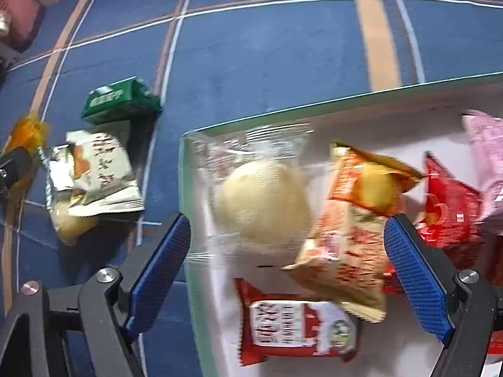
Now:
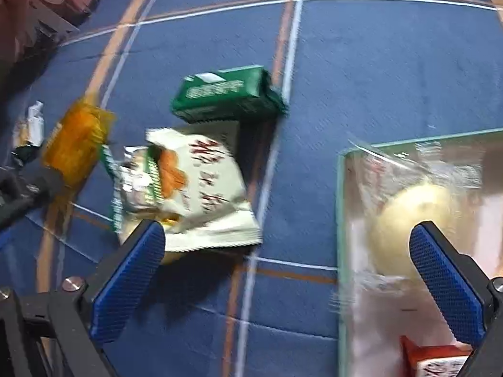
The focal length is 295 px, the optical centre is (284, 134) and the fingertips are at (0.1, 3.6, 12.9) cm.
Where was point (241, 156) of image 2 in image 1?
[131, 146]
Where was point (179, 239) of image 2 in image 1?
[85, 208]
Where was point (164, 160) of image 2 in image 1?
[75, 152]
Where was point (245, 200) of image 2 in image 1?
[132, 178]
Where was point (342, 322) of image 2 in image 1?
[188, 268]
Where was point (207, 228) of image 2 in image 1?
[105, 200]
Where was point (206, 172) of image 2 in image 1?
[103, 159]
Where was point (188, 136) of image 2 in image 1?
[93, 134]
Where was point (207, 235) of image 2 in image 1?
[104, 205]
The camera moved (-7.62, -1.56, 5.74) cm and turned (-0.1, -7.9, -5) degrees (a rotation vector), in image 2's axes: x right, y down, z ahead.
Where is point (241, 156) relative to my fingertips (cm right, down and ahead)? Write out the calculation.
Match in image 1: (131, 146)
Lens distortion: too large to triangulate
Estimated depth ≈ 20.9 cm
Right of the camera = (x - centre x) * depth / focal length = (241 - 284) * 20.9 / 295 = -3.0 cm
Down from the camera = (y - centre y) * depth / focal length = (156 - 134) * 20.9 / 295 = 1.6 cm
From the fingertips = (right, down, depth) - fingertips = (-3.0, 1.6, 20.9) - (0.1, 3.6, 12.9) = (-3.1, -2.0, 8.0) cm
Between the fingers? no
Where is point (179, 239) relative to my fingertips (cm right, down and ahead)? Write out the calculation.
Match in image 1: (85, 208)
Lens distortion: too large to triangulate
Estimated depth ≈ 16.0 cm
Right of the camera ≈ -6.2 cm
Down from the camera ≈ 6.2 cm
From the fingertips = (right, down, depth) - fingertips = (-6.2, 6.2, 16.0) - (0.1, 3.6, 12.9) = (-6.3, 2.6, 3.1) cm
Between the fingers? no
